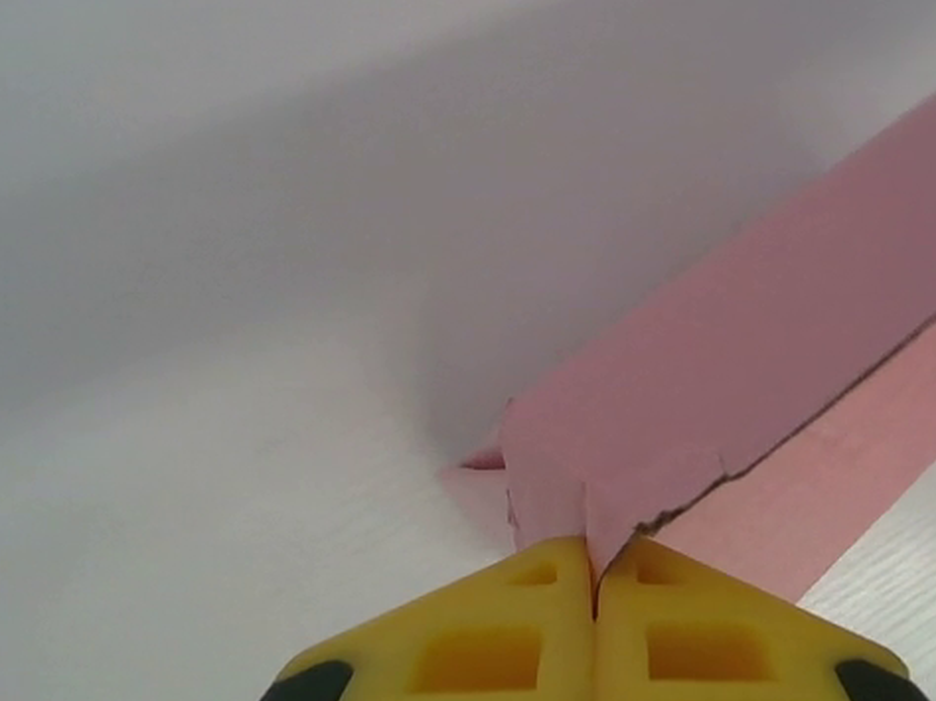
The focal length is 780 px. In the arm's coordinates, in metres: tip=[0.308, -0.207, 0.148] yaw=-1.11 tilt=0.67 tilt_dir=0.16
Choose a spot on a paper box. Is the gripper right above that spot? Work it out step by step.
Paper box: pixel (826, 312)
Where the gripper would land: (473, 493)
Gap right in the image ≈ 0.034 m
Gap up in the image ≈ 0.033 m
Image right, in the arm's axes = (cos(yaw), sin(yaw)) = (cos(-1.11), sin(-1.11)) = (0.445, -0.896)
Image up, in the arm's axes = (-sin(yaw), cos(yaw)) = (0.896, 0.445)
Move = gap right × image right + gap up × image up = 0.034 × (0.445, -0.896) + 0.033 × (0.896, 0.445) = (0.045, -0.016) m
New position = tip + move = (0.308, -0.207) + (0.045, -0.016) = (0.353, -0.223) m
Length of the move = √(0.045² + (-0.016)²) = 0.048 m
Lined up (within 0.02 m)? 0.048 ≥ 0.02, so no
